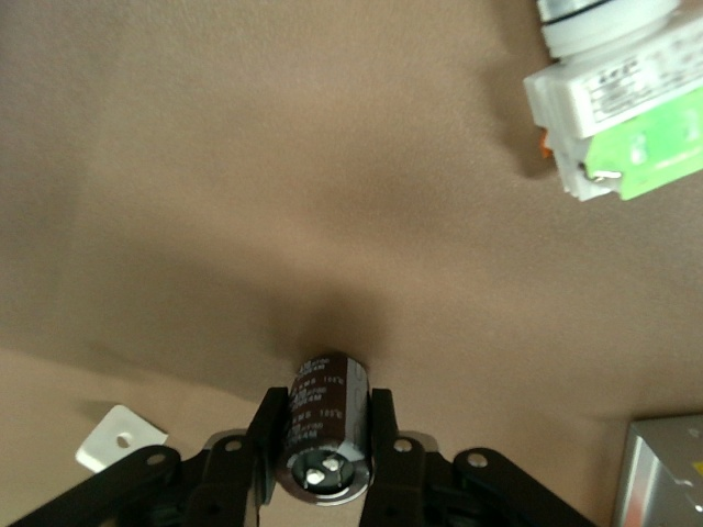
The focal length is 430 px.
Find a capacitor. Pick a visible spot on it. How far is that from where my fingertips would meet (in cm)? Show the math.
Where the fingertips would meet: at (328, 429), depth ≈ 16.4 cm
Capacitor: at (326, 426), depth ≈ 12.7 cm
Forward = object depth - fingertip depth = 12.7 - 16.4 = -3.7 cm
Right of the fingertips ≈ 0.2 cm
Down from the fingertips ≈ -1.5 cm
Distance = √(forward² + right² + down²) = √((-3.7)² + 0.2² + (-1.5)²) = 4.0 cm
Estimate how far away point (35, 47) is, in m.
0.116
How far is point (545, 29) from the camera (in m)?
0.106
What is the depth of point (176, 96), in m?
0.121
